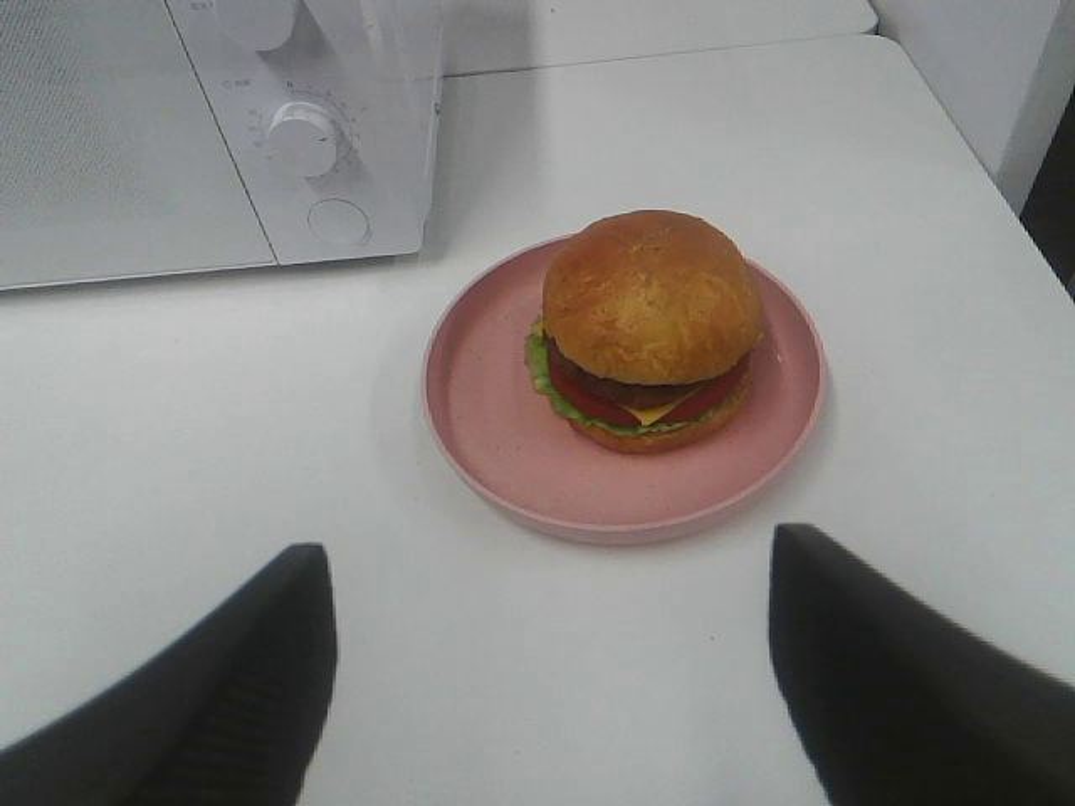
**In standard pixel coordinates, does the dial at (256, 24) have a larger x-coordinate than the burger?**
No.

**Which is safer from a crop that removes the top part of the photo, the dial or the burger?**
The burger.

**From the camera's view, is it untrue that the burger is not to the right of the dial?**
Yes.

